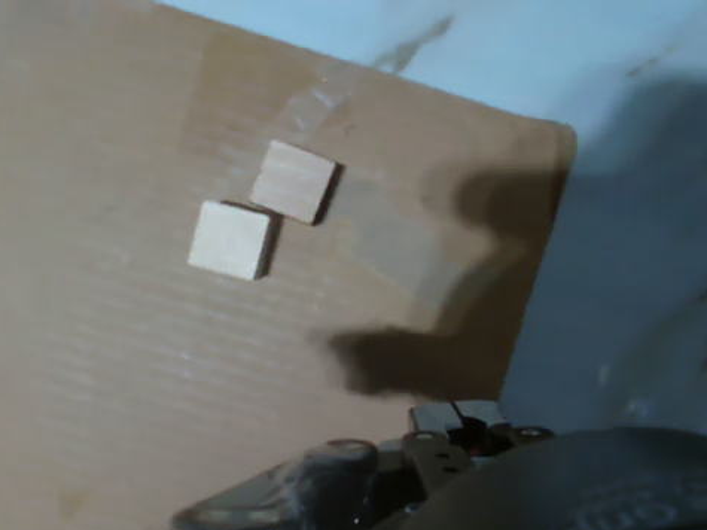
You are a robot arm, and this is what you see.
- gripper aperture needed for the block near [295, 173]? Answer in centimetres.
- Around 2.9 centimetres, I'd say.
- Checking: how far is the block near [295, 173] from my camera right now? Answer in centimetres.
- 29.6 centimetres or so.
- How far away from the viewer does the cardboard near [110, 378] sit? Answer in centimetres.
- The depth is 32.6 centimetres.
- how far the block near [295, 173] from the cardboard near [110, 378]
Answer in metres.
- The distance is about 0.135 metres.
